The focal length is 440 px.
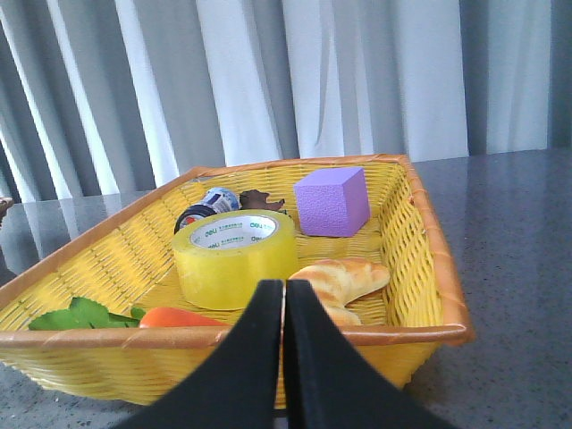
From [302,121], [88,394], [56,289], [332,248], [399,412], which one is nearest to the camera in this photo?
[399,412]

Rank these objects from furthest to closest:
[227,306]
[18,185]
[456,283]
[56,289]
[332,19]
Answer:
[18,185]
[332,19]
[227,306]
[56,289]
[456,283]

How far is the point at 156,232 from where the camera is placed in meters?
0.46

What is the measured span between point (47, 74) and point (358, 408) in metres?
0.89

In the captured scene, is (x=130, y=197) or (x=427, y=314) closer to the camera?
(x=427, y=314)

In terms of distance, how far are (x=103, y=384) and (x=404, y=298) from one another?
0.623 ft

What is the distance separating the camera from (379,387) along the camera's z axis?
67 mm

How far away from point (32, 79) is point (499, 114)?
796 millimetres

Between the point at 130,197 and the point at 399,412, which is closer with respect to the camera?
the point at 399,412

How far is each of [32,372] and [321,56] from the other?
0.58 m

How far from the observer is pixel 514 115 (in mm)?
707

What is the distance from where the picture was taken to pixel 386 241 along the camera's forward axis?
430mm

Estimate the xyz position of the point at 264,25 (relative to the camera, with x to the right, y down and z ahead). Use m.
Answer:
(-0.031, -0.292, 0.723)

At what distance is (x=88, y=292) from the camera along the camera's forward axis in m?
0.35

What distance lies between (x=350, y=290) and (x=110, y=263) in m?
0.21

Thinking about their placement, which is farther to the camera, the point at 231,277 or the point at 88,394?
the point at 231,277

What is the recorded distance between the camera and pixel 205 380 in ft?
0.22

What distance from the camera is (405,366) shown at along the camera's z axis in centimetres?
21.4

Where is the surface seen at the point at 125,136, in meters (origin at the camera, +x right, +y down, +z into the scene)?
(-0.292, -0.126, 0.821)

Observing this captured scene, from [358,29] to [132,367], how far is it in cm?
61.0

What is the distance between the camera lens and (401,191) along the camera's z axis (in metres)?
0.46

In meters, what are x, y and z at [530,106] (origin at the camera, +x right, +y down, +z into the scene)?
(0.389, -0.153, 0.699)

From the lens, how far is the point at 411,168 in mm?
487
